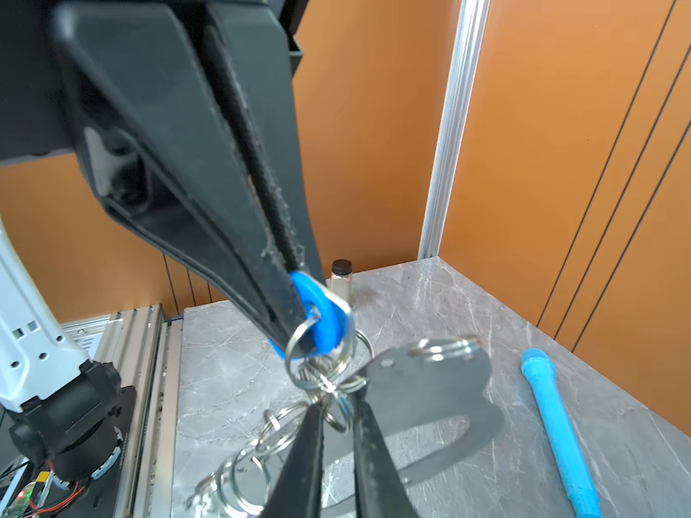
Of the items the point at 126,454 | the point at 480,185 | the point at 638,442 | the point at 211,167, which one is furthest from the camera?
the point at 480,185

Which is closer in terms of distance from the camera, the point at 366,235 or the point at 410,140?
the point at 410,140

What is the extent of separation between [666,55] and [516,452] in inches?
22.06

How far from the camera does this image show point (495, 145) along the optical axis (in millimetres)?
667

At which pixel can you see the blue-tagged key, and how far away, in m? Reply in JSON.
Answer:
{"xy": [322, 314], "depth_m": 0.072}

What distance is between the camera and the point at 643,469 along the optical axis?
414 mm

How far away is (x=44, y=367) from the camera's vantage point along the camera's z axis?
27.9 cm

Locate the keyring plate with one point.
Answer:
(426,385)

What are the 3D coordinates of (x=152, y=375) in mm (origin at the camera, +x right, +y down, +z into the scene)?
(-340, 192, 508)

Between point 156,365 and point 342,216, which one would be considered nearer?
point 156,365

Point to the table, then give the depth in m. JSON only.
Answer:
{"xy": [517, 447], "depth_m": 0.426}

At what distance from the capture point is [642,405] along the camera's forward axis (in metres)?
0.50

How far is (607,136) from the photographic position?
1.590ft

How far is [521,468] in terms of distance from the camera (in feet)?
1.32

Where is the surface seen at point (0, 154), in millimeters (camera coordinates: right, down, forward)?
(-87, -25, 70)

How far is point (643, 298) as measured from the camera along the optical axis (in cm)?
47.8

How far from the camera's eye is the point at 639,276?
47.9 centimetres

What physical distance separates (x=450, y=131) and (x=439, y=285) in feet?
1.22

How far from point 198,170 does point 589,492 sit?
51.5 cm

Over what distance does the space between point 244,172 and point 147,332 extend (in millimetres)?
652
